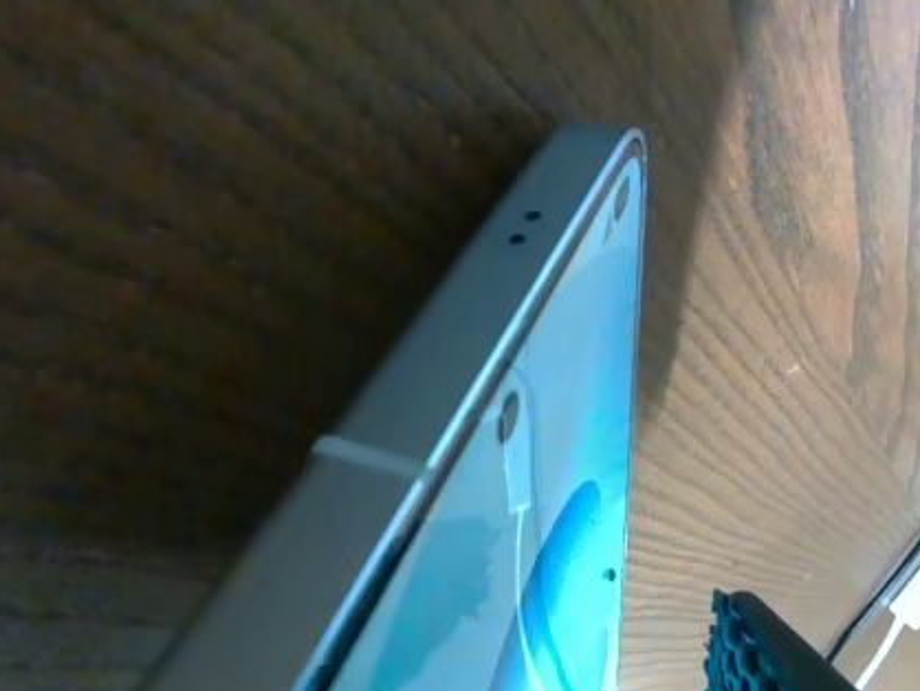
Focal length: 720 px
I need the distance from the fingertips to the phone seen at [452, 474]. Report lengths in centimeters. Round it. Reply in plain English. -> The fingertips are 5cm from the phone seen at [452, 474].
